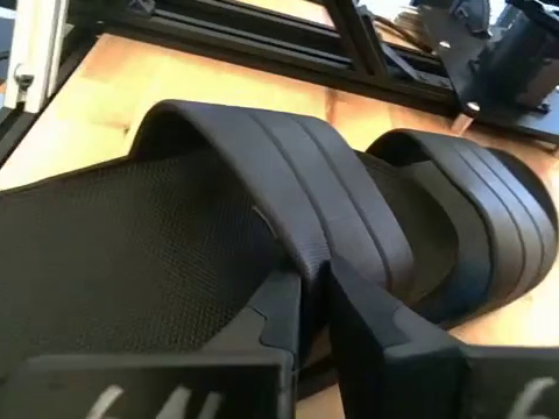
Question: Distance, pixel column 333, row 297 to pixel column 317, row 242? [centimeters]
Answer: 2.0 centimeters.

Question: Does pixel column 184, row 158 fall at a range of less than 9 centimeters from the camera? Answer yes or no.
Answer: No.

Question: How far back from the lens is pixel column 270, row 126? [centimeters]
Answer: 13.0 centimeters.

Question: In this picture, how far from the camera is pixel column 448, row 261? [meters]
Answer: 0.168 meters.

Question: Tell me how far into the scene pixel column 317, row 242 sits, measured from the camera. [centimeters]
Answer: 10.5 centimeters.

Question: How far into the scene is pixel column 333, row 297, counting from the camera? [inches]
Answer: 3.5 inches.

